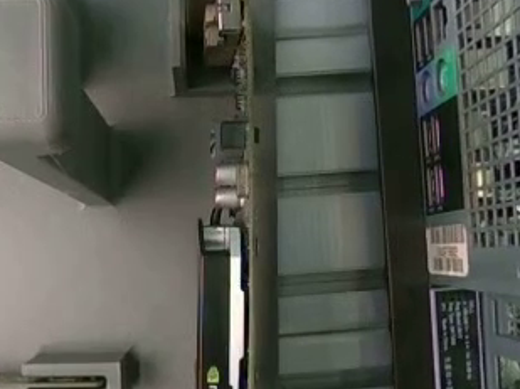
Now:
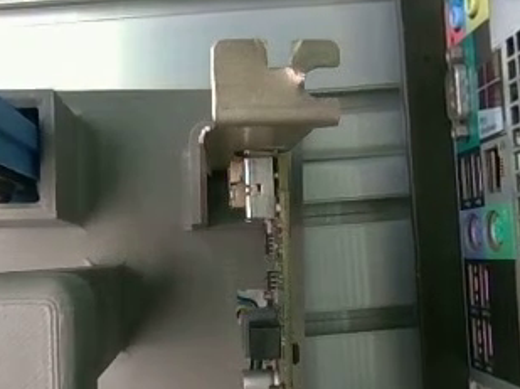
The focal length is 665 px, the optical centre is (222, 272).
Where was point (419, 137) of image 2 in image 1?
[379, 7]
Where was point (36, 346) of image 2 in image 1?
[28, 30]
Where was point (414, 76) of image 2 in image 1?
out of view
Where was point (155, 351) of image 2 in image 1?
[141, 205]
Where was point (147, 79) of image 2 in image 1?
out of view
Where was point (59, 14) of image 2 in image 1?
out of view
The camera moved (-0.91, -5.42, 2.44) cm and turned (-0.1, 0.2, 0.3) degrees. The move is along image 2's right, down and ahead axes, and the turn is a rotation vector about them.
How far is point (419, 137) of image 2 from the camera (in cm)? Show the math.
Same point in image 1: (379, 7)
Lens distortion: small
Corrected for the turn = (379, 7) rotated by (0.1, -0.2, -0.3) degrees = (375, 5)
Parallax in y = 5 - 137 = -132 px
Pixels from centre = 5 - 272 = -267 px
Depth = (focal length * move down - pixels from centre * move ahead) / parallax = (665 * (-5.42) - (-267) * 2.44) / (-132) = (-3604.3 - (-651.48)) / (-132) = -2952.82 / (-132) = 22.4 cm
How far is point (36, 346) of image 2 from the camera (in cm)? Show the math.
Same point in image 1: (28, 30)
Lens distortion: small
Corrected for the turn = (28, 30) rotated by (0.1, -0.2, -0.3) degrees = (24, 29)
Parallax in y = 29 - 346 = -317 px
Pixels from centre = 29 - 272 = -243 px
Depth = (focal length * move down - pixels from centre * move ahead) / parallax = (665 * (-5.42) - (-243) * 2.44) / (-317) = (-3604.3 - (-592.92)) / (-317) = -3011.38 / (-317) = 9.5 cm
